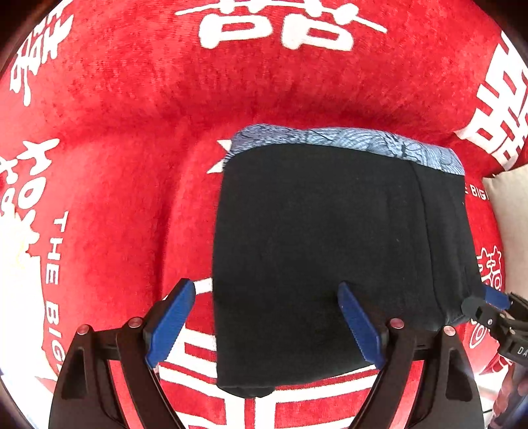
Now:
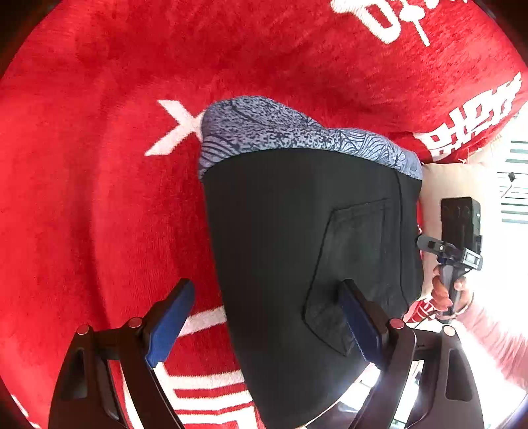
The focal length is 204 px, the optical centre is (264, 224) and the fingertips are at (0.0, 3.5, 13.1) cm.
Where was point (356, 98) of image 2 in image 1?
[373, 111]
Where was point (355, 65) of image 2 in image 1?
[343, 81]
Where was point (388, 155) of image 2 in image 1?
[386, 144]
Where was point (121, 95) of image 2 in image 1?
[194, 138]
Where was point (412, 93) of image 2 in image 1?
[413, 85]
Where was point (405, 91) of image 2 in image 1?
[405, 86]
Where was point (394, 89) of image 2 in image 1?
[392, 87]
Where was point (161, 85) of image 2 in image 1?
[219, 131]
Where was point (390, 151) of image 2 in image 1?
[389, 140]
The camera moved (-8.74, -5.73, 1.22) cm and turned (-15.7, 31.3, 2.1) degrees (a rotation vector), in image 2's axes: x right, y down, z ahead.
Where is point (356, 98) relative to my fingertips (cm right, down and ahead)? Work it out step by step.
In image 1: (373, 111)
Lens distortion: large, but it has little effect on this depth
Corrected for the turn = (373, 111) rotated by (15.7, -31.3, -2.1) degrees = (255, 43)
Shift in x = 255 - 356 = -101 px
Pixels from centre = 255 - 264 = -9 px
Depth = (focal length · move right - pixels from centre · move ahead) / shift = (204 · (-8.74) - (-9) · 1.22) / (-101) = (-1782.96 - (-10.98)) / (-101) = -1771.98 / (-101) = 17.5 cm
Right of the camera ≈ 10.1 cm
Down from the camera ≈ -13.8 cm
Offset = (right, down, depth) - fingertips = (10.1, -13.8, 17.5) - (0.0, 3.5, 13.1) = (10.1, -17.3, 4.4) cm
Between the fingers? no
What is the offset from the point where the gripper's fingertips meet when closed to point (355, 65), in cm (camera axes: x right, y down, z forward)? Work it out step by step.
In image 1: (343, 81)
Lens distortion: too large to triangulate
Depth by eye ≈ 12.3 cm
Right of the camera ≈ 7.9 cm
Down from the camera ≈ -13.8 cm
Offset = (right, down, depth) - fingertips = (7.9, -13.8, 12.3) - (0.0, 3.5, 13.1) = (7.9, -17.3, -0.8) cm
Between the fingers? no
